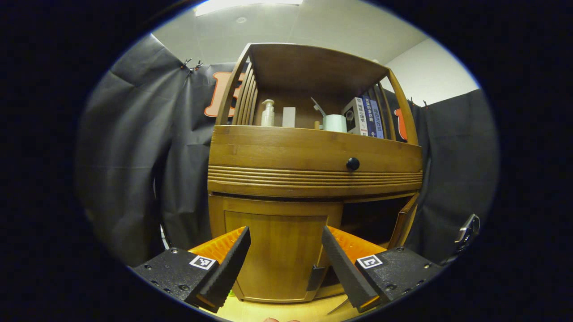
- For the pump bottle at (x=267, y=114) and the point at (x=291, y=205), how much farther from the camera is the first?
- 241 mm
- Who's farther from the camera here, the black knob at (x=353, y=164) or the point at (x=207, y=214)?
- the point at (x=207, y=214)
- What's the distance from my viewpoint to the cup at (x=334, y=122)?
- 410 mm
